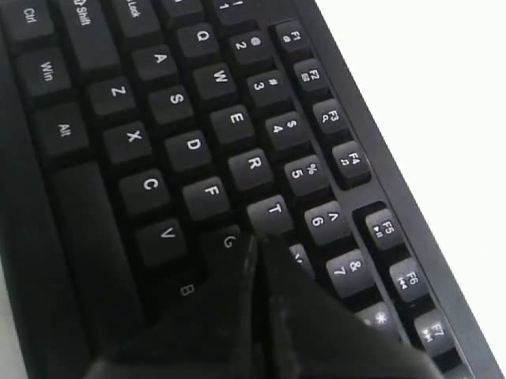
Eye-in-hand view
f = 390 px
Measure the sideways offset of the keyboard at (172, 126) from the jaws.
Close to 1.2 inches to the left.
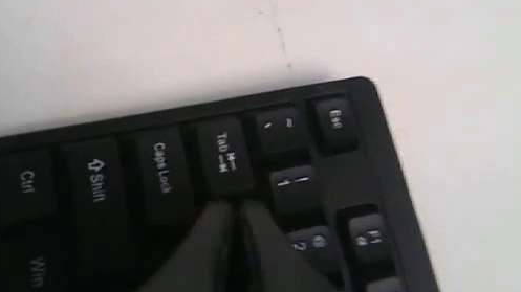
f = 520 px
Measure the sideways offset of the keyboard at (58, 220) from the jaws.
Close to 1.9 inches to the left.
